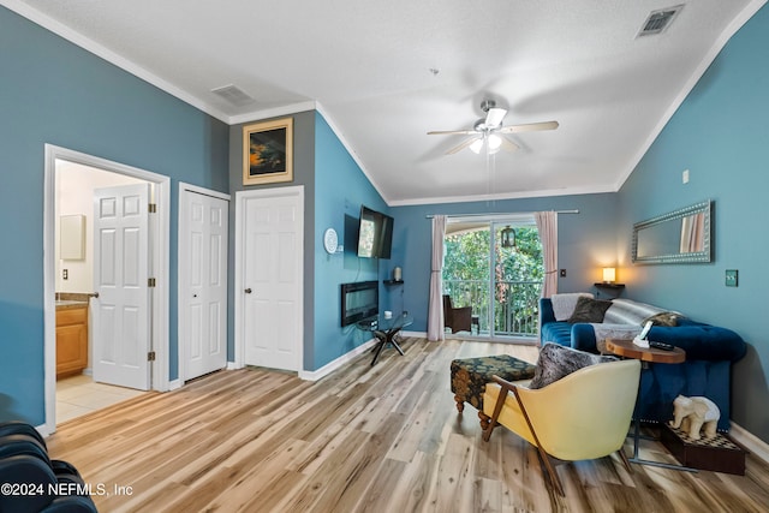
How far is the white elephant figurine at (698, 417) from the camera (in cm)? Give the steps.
Edge pixels: (673, 417), (719, 417)
Real size ≈ 31.0 cm
Apparent size = 719 - 673 = 46 px
Focal length ≈ 330 px
Depth = focal length · real size / apparent size = 330 · 31.0 / 46 = 222.4 cm
